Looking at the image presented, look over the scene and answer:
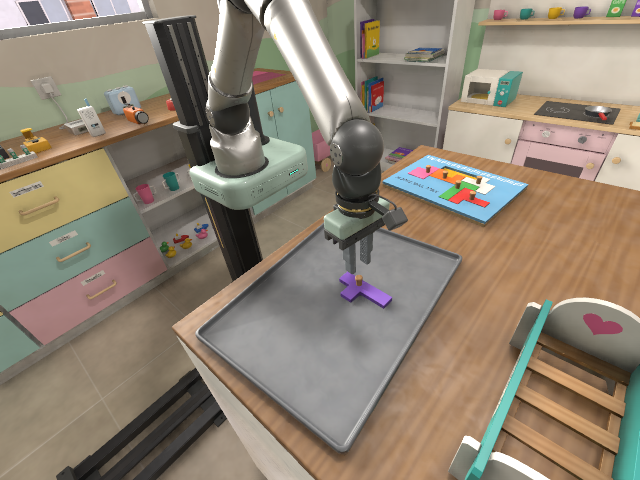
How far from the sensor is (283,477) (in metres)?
0.683

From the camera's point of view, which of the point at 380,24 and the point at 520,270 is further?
the point at 380,24

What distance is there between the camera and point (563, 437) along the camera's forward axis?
0.419 metres

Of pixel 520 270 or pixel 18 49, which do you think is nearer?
pixel 520 270

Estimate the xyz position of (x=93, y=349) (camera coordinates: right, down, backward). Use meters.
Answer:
(-1.084, 0.524, -1.538)

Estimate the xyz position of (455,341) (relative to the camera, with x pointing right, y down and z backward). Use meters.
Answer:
(0.228, 0.171, -0.540)

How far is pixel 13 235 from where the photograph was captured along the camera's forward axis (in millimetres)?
1233

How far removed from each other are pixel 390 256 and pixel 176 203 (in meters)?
1.870

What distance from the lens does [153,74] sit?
1.815 meters

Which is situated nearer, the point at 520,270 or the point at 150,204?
the point at 520,270

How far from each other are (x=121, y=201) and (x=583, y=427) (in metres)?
1.695

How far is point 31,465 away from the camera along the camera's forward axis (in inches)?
45.86

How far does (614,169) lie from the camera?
1.588 metres

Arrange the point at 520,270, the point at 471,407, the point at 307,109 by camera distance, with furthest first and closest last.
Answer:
the point at 307,109 → the point at 520,270 → the point at 471,407

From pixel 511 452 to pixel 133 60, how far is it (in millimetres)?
2186

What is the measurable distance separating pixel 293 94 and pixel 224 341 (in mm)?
1811

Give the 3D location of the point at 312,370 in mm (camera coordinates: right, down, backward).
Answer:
(-12, 210, -517)

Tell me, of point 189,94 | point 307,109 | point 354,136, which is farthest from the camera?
point 307,109

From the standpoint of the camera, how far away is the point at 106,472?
110.3cm

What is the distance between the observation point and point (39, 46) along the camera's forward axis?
143.7 centimetres

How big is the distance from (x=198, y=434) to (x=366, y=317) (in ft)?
3.204

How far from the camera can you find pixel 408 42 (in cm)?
226.3

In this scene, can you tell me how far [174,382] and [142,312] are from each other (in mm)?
507
